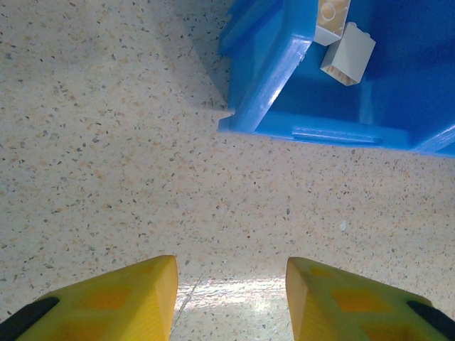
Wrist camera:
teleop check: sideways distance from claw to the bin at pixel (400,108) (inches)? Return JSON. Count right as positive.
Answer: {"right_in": 5.0}
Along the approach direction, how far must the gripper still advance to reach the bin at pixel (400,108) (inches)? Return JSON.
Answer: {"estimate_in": 5.6}
